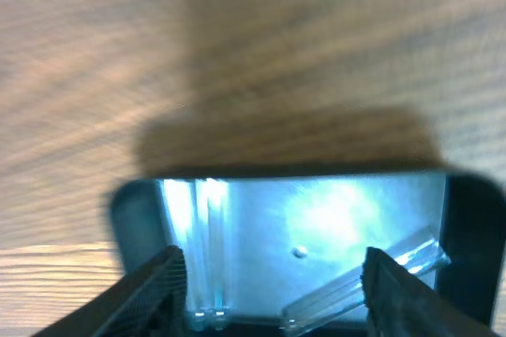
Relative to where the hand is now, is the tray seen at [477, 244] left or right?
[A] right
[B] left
[A]
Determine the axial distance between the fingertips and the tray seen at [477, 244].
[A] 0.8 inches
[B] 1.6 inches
[B]
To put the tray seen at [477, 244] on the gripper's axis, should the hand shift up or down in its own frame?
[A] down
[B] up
[A]
